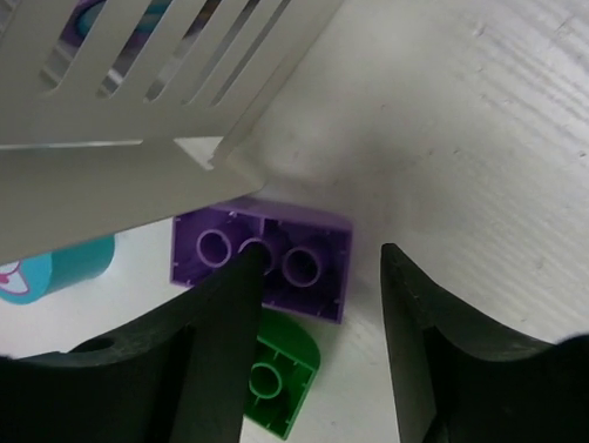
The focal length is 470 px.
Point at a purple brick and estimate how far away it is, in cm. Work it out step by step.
Position in the image: (305, 240)
Endpoints: (173, 234), (348, 271)
Span in the image = √((348 - 173)² + (271 - 234)²) = 179 px
Real span ≈ 6.2 cm
Depth = focal length × real span / span in the image = 470 × 6.2 / 179 = 16.3 cm
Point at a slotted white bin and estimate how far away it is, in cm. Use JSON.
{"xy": [39, 195], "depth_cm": 9.3}
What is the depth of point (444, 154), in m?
0.15
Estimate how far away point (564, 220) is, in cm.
14.4
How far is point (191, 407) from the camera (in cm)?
7.4
